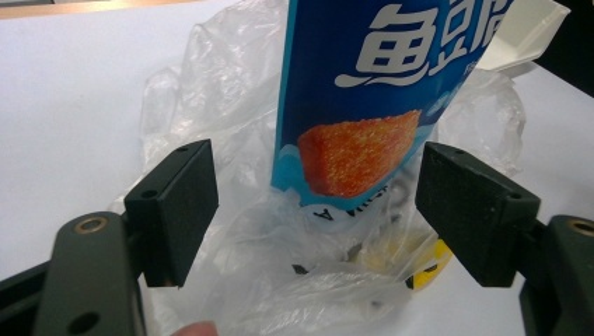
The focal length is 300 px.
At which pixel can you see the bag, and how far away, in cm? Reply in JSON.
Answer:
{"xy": [280, 279], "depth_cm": 19.6}

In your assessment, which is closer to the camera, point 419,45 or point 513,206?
point 513,206

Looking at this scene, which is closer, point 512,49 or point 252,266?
point 252,266

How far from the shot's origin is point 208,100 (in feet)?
0.848

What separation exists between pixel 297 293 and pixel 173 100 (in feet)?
0.641

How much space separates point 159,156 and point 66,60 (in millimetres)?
157

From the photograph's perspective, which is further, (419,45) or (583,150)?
(583,150)

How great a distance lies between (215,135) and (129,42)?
0.581 ft

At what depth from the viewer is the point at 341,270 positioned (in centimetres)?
20.1

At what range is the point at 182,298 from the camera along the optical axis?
18.0cm

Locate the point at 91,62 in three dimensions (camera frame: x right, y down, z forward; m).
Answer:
(-0.199, -0.103, 0.294)

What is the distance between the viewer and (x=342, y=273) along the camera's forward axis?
20.1 centimetres

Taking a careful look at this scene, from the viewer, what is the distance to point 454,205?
8.8 cm

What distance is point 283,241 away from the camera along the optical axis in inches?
8.05

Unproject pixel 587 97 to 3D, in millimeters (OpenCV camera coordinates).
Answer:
(465, -111, 479)

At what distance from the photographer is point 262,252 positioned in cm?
20.4

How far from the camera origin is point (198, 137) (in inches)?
9.68

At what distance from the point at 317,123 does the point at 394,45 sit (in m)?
0.048
